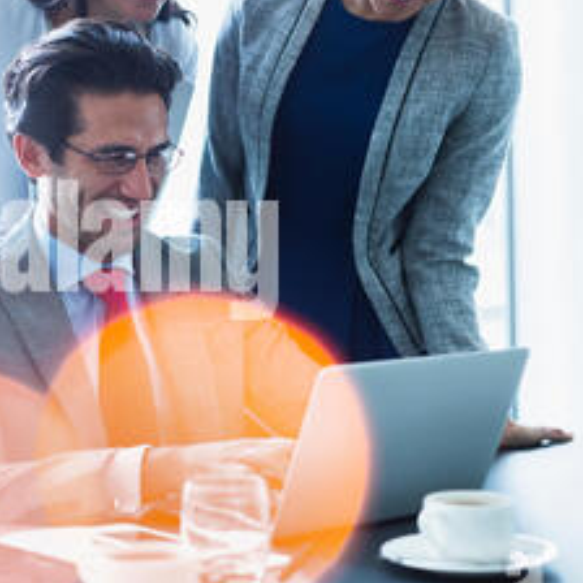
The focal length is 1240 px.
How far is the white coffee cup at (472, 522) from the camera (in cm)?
113.3
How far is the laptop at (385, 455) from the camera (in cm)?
127.4
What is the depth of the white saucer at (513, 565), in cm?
116.3
